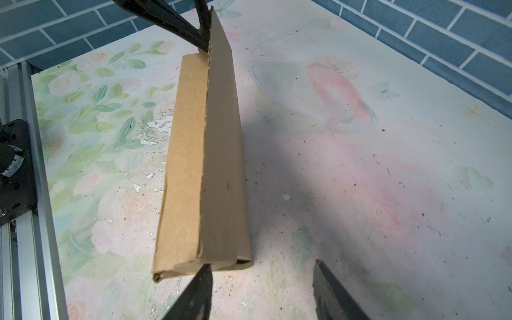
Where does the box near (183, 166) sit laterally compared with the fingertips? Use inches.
My estimate is 2.0 inches to the left.
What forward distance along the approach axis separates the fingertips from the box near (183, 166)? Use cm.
5.1 centimetres forward.
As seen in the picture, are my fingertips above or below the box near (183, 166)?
The fingertips appear below the box near (183, 166) in the picture.
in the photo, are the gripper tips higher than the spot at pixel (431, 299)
Yes.
